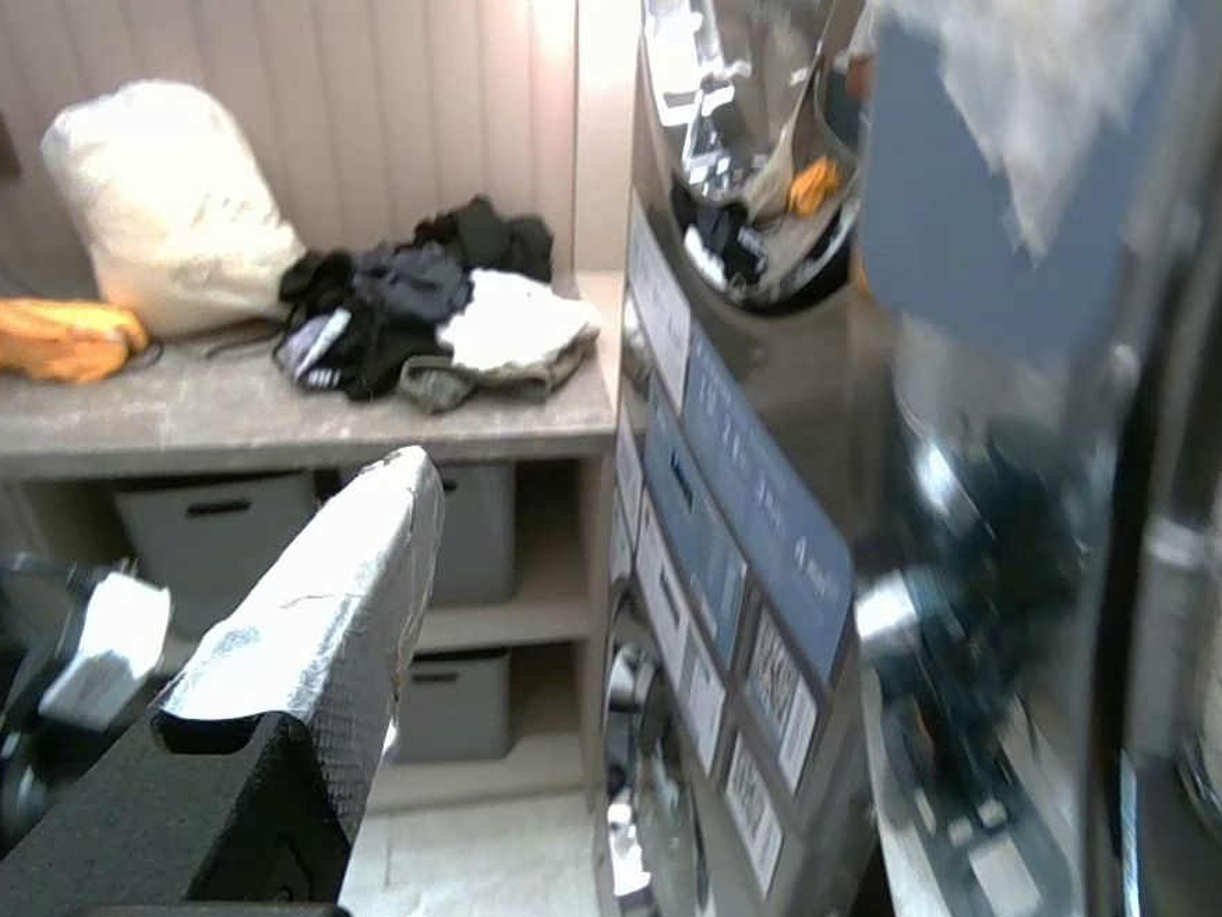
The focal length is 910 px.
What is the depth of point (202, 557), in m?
1.23
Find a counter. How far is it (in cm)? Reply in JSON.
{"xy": [229, 412], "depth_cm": 113.8}
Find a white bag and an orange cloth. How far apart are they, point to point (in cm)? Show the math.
White bag: at (172, 204), depth ≈ 117.4 cm
Orange cloth: at (31, 341), depth ≈ 112.3 cm
Gap in the image plane ≈ 23.8 cm
Depth gap = 117.4 - 112.3 = 5.1 cm
Straight-line distance = sqrt(gap in the image plane^2 + depth gap^2) = sqrt(23.8^2 + 5.1^2) = 24.3 cm
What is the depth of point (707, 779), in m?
0.77
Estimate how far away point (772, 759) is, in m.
0.62
